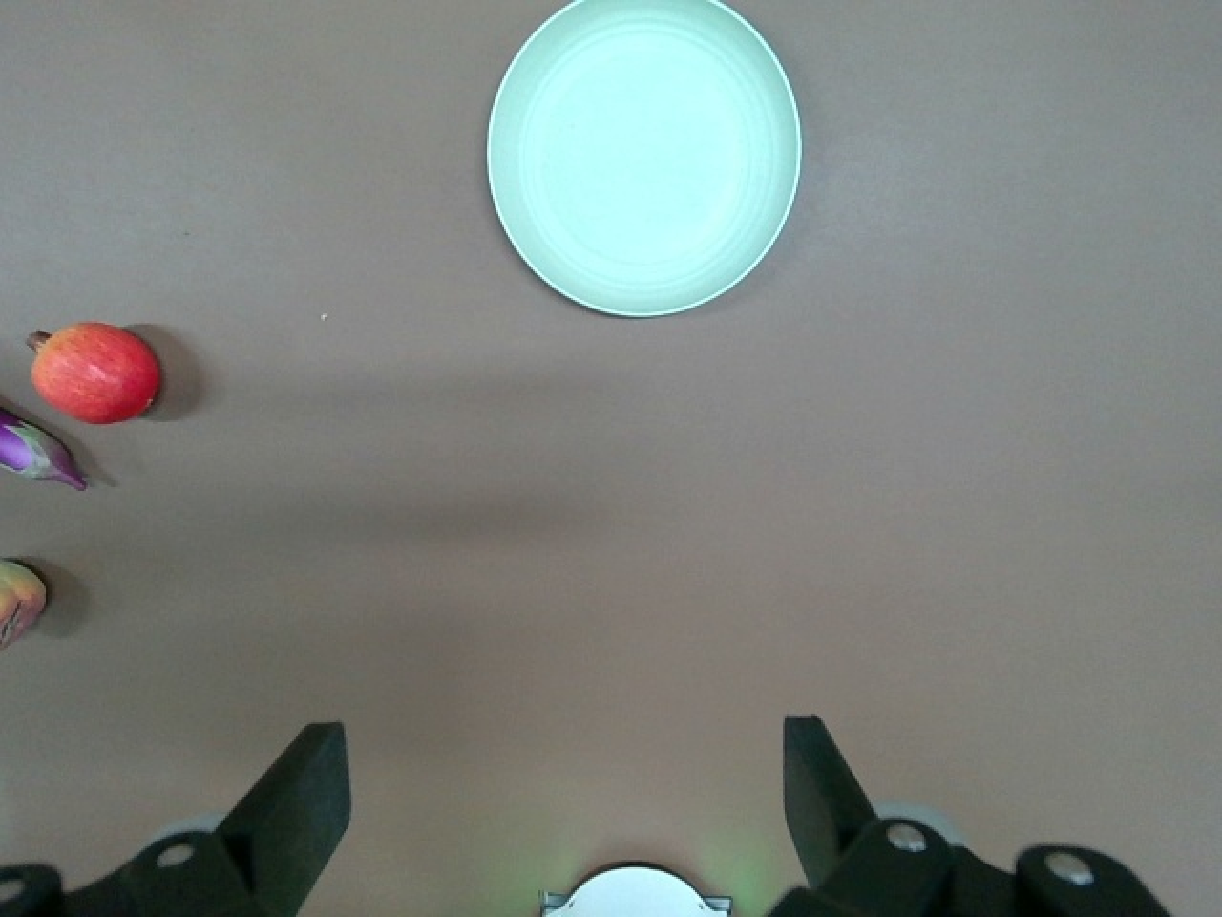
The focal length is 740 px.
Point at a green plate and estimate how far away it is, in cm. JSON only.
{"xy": [644, 155], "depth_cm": 54.5}
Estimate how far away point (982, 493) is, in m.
0.605
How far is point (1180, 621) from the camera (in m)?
0.628
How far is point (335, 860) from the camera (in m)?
0.711
